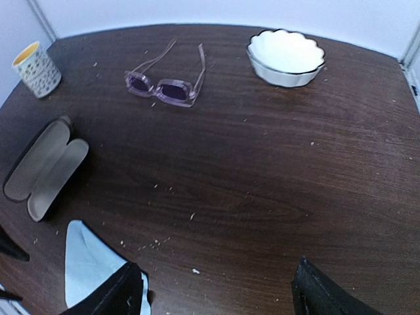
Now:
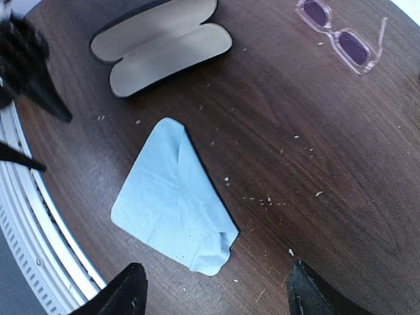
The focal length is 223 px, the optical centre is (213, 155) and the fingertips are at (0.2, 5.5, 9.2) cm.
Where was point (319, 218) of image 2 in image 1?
[203, 234]
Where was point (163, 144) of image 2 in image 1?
[75, 239]
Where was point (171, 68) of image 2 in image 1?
[60, 185]
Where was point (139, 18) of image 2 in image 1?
[28, 156]
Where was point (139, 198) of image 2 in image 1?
[77, 284]
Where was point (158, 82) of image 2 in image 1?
[56, 198]
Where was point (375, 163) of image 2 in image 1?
[233, 163]
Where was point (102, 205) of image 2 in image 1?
[60, 300]
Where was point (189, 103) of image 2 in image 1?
[80, 203]
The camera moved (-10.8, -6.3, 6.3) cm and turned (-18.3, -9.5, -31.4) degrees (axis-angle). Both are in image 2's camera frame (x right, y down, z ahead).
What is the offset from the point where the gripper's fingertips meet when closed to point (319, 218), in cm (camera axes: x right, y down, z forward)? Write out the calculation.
In image 1: (203, 234)
Lens distortion: too large to triangulate
Estimated depth ≈ 21.4 cm
Right of the camera ≈ 11.4 cm
Down from the camera ≈ 6.7 cm
From the fingertips = (right, down, depth) - fingertips = (11.4, 6.7, 21.4) - (0.2, 5.5, 9.2) = (11.2, 1.2, 12.2) cm
Would the fingertips close on that exact spot? no
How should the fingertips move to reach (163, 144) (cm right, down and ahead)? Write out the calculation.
In image 1: (75, 239)
Lens distortion: noticeable, but triangulation still works here
With the camera's turn undone = (75, 239) rotated by (18.3, 9.5, 31.4) degrees = (120, 99)
Shift in y = 99 - 144 = -45 px
Pixels from centre = 99 - 155 = -56 px
Depth = (focal length * move down - pixels from centre * move ahead) / shift = (223 * (-6.3) - (-56) * 6.3) / (-45) = (-1404.9 - (-352.8)) / (-45) = -1052.1 / (-45) = 23.4 cm
Right of the camera ≈ -5.3 cm
Down from the camera ≈ -1.3 cm
From the fingertips = (right, down, depth) - fingertips = (-5.3, -1.3, 23.4) - (0.2, 5.5, 9.2) = (-5.5, -6.8, 14.2) cm
Would the fingertips close on that exact spot? no
